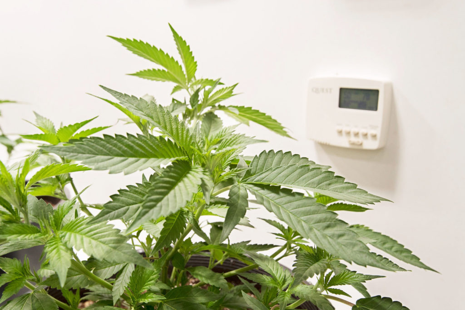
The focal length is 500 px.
[request] Give the true size of the light green leaf @ x=315, y=223 along its longest axis. I need it in inches.
[reply] 5.8
